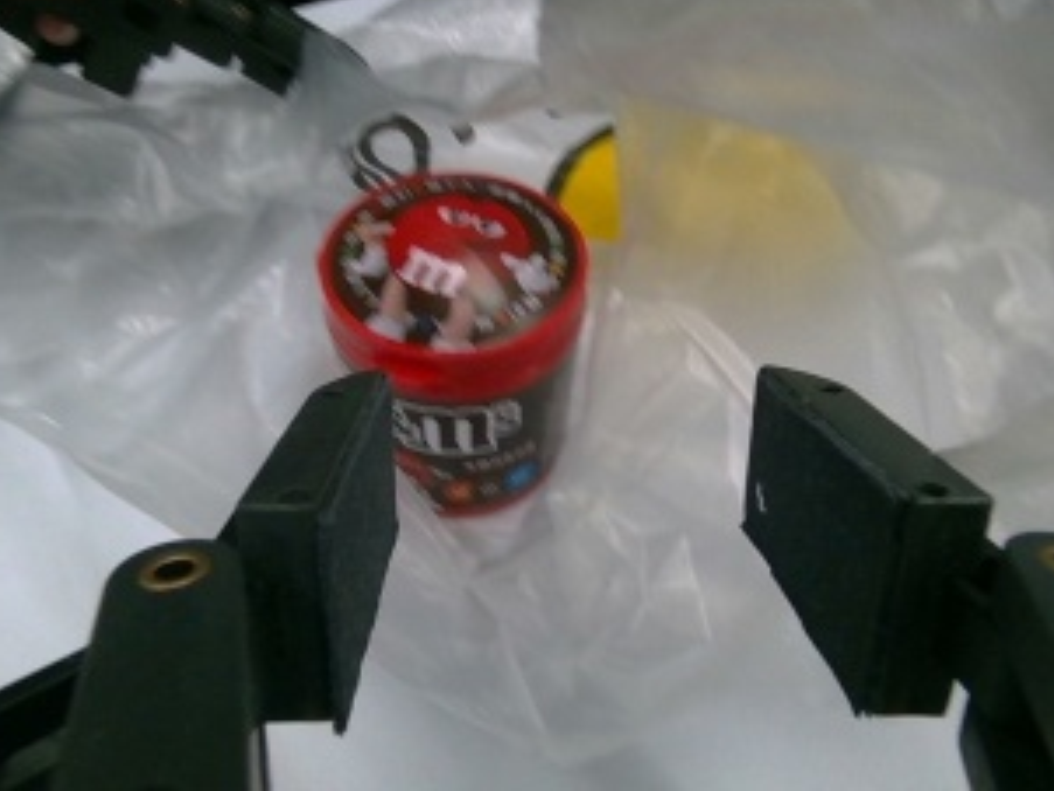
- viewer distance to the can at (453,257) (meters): 0.178
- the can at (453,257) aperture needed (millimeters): 56
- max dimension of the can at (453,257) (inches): 3.6
